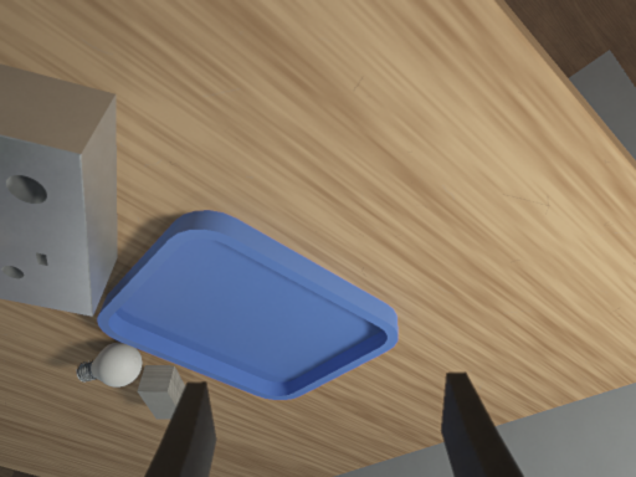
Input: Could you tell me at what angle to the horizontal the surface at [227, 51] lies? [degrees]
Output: 0
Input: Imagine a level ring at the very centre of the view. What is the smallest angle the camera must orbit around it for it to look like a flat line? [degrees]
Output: 43
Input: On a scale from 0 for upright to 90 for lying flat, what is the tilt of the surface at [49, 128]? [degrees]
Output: 0
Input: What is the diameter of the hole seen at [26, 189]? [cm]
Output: 1.8
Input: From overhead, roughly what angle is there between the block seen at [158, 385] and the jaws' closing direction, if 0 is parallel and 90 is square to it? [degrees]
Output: 88
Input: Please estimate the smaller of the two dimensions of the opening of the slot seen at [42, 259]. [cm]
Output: 0.5
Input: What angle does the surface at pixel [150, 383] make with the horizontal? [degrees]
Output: 90
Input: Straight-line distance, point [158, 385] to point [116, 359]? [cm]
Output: 5.3
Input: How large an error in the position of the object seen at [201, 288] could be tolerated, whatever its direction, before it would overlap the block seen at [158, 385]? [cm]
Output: 3.3
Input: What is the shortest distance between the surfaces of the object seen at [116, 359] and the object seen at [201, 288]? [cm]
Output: 1.4
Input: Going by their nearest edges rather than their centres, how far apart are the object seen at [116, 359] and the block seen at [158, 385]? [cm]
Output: 1.6
